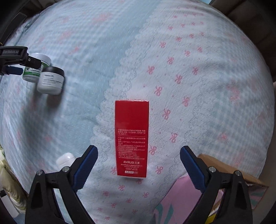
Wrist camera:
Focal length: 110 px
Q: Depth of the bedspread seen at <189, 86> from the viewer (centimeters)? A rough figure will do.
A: about 16 centimeters
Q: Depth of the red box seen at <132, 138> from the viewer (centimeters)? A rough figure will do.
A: about 12 centimeters
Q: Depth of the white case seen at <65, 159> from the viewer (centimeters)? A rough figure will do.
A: about 15 centimeters
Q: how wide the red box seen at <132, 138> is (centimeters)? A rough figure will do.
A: about 4 centimeters
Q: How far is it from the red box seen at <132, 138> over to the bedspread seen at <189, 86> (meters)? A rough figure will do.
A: about 0.12 meters
